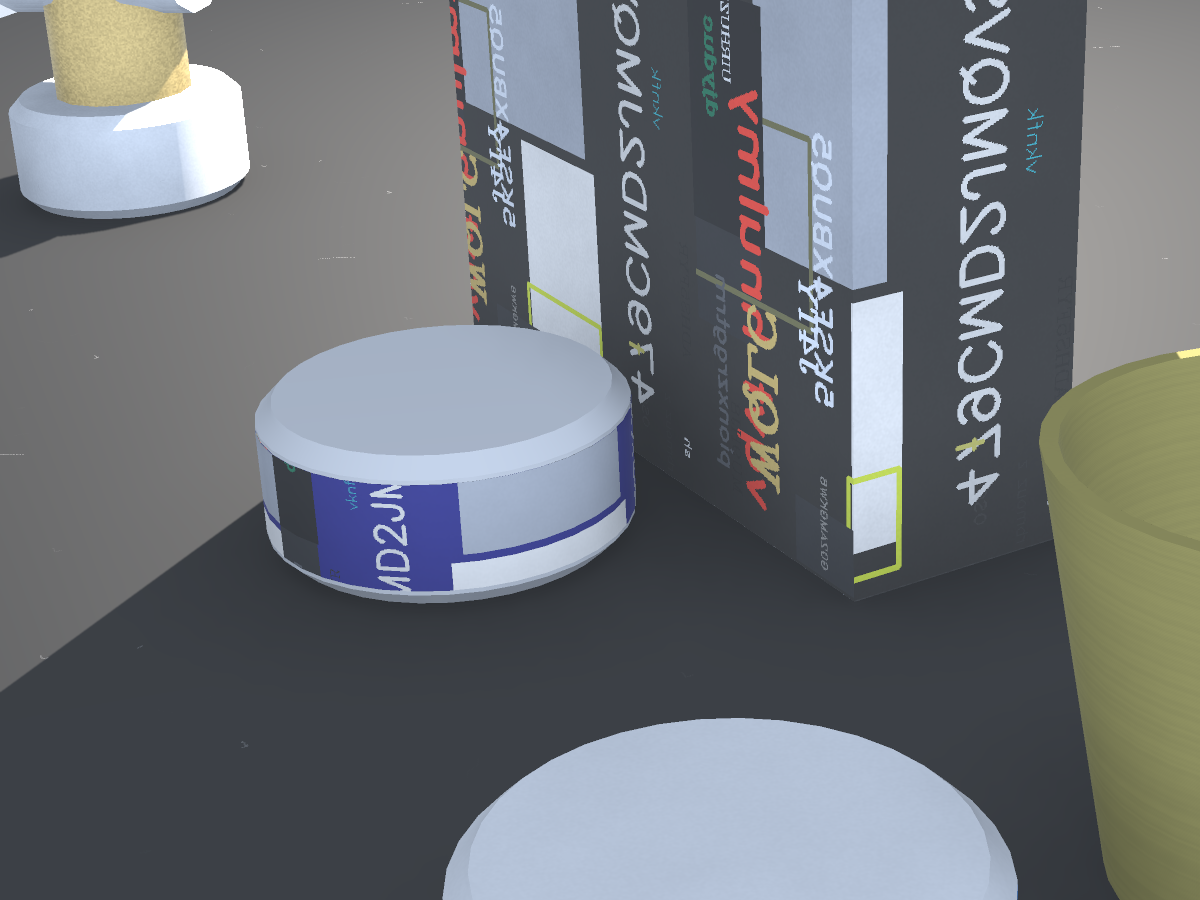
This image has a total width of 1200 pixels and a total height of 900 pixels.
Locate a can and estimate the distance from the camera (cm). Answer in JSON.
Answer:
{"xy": [447, 462], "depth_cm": 47.1}

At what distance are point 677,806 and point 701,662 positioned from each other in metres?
0.113

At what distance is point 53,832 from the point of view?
41.1 centimetres

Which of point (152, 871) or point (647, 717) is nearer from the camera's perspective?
point (152, 871)

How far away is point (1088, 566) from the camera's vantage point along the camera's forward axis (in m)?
0.342

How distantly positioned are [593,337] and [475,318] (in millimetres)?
72

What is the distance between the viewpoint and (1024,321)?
1.549 feet

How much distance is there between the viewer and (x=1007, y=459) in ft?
1.585

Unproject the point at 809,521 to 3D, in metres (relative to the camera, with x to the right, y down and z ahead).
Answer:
(0.045, 0.015, 0.484)

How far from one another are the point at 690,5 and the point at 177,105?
311 millimetres

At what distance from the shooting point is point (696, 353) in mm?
512

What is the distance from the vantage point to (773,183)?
18.29 inches

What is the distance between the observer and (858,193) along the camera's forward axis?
440 mm

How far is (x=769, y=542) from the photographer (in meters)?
0.502

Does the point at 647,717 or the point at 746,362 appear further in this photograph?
the point at 746,362

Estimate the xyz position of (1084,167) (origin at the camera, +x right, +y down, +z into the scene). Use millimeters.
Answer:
(162, -94, 749)

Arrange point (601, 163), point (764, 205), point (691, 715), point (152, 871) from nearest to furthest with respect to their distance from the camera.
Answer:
point (152, 871) → point (691, 715) → point (764, 205) → point (601, 163)

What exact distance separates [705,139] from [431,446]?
89 millimetres
